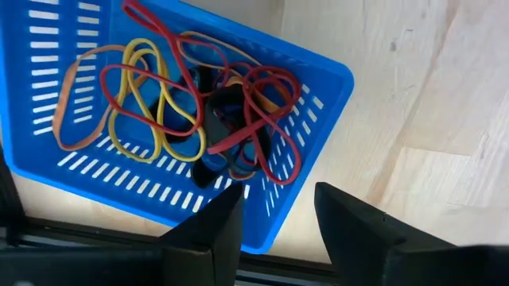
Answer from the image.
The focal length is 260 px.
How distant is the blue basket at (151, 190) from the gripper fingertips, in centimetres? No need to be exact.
9 cm
